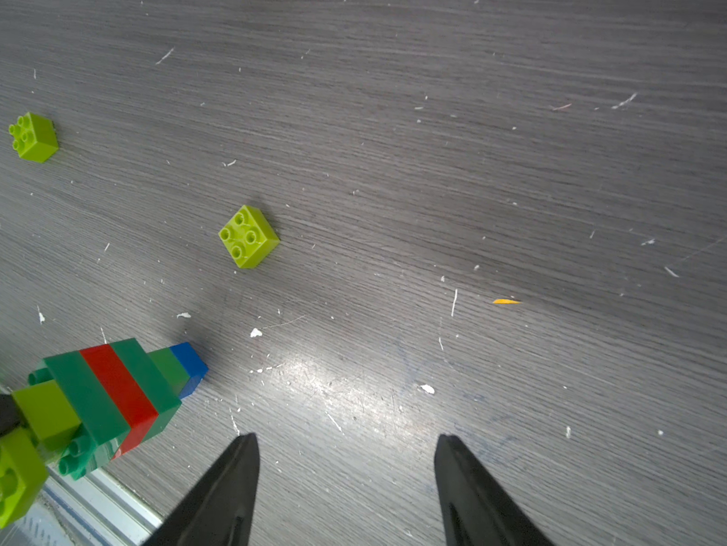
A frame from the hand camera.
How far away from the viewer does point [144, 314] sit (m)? about 0.288 m
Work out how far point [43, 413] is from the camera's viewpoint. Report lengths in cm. about 15.9 cm
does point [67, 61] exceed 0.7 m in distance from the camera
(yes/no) no
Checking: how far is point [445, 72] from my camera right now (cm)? about 20.2 cm
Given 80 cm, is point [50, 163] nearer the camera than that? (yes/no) yes
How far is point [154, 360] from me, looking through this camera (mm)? about 226 mm
